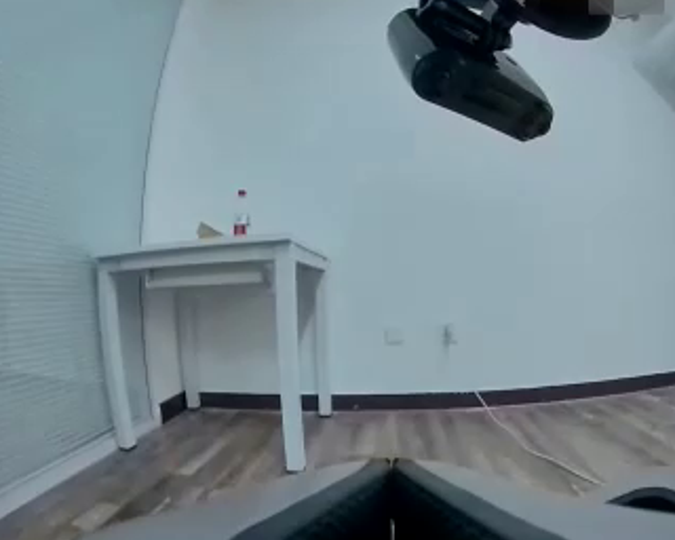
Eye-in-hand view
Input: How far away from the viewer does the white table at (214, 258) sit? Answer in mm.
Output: 994
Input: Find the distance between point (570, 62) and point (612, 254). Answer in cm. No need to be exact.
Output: 112
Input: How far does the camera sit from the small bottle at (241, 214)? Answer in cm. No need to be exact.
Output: 122
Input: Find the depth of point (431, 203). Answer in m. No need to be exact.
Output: 1.44
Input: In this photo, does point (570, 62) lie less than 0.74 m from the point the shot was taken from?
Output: no
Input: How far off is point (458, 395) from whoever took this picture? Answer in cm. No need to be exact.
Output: 137
